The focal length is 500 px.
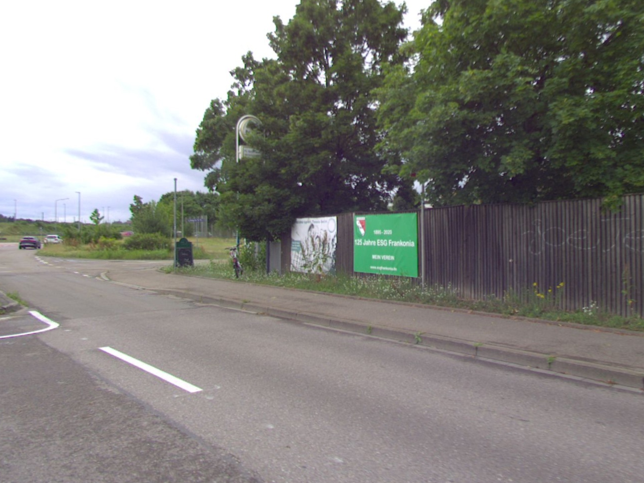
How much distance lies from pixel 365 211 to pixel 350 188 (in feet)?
10.4

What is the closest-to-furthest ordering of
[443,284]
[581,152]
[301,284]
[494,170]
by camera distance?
[581,152] → [494,170] → [443,284] → [301,284]

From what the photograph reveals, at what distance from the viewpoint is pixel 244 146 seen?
1704 cm

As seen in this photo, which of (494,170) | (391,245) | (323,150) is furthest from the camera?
(323,150)

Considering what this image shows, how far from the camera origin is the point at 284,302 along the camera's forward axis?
1129 cm

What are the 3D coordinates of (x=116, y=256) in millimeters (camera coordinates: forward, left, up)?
(40896, 15921, -1094)

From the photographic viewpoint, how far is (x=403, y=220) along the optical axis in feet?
39.0

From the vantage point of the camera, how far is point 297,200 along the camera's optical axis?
15815mm

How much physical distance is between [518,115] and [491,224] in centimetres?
222

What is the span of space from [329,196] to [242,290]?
520cm

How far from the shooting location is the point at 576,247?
27.1 feet

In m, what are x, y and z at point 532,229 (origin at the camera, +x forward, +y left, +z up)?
(8.96, -3.92, 0.20)

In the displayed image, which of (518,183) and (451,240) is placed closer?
(518,183)

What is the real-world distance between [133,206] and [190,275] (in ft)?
137

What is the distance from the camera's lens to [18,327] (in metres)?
9.26

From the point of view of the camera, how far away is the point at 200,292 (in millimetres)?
13854

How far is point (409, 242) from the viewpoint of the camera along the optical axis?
11.7 meters

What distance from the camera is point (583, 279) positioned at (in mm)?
8134

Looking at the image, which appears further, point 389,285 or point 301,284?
point 301,284

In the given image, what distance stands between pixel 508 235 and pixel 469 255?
1.06 meters

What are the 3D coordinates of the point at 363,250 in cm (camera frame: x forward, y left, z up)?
(1327, -112, -24)

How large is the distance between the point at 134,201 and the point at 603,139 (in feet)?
181

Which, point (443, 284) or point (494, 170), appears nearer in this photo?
point (494, 170)
